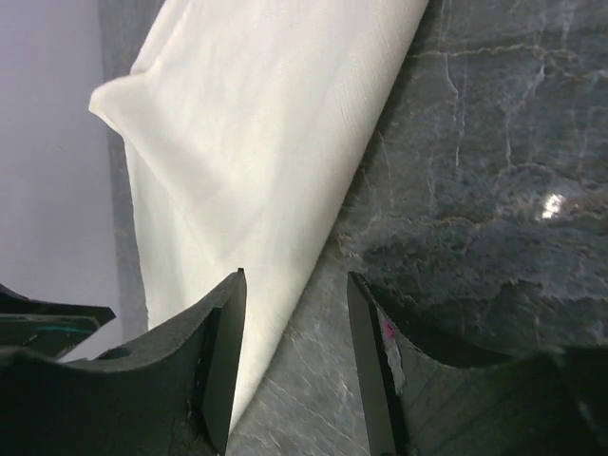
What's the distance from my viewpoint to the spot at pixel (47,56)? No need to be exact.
18 in
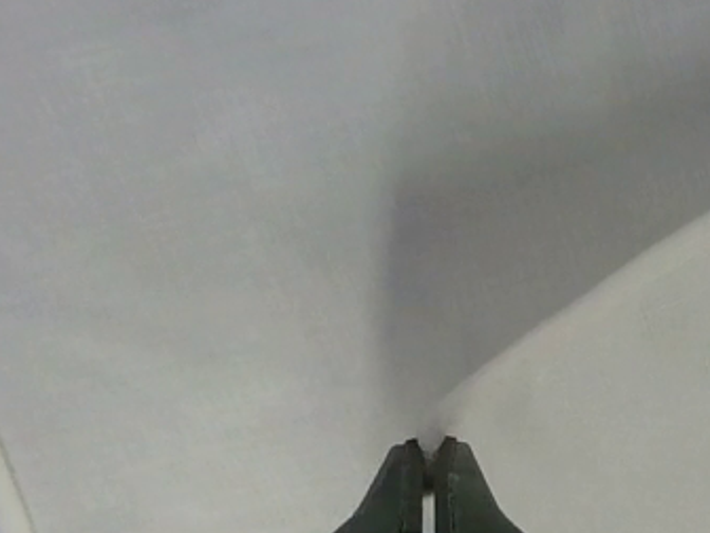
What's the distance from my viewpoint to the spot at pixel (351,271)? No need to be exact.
8 in
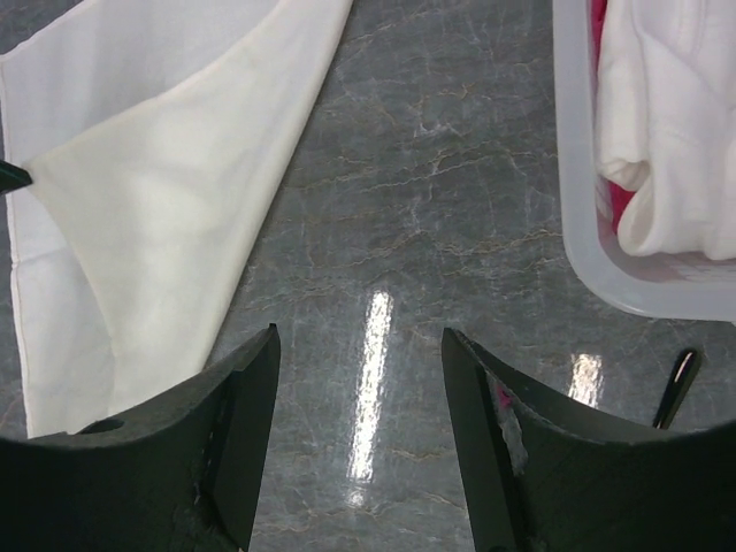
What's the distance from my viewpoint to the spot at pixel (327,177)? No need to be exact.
14 in
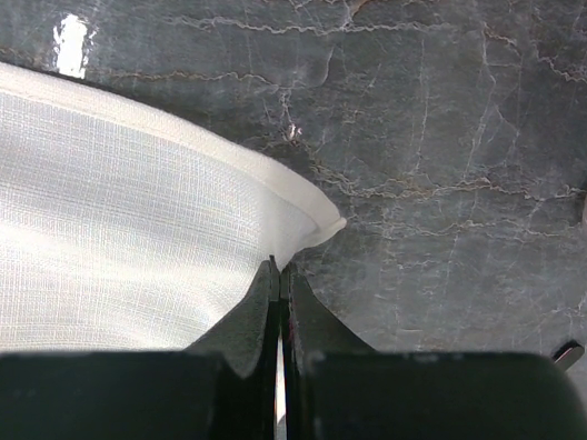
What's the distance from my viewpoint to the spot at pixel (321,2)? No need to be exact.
6 in
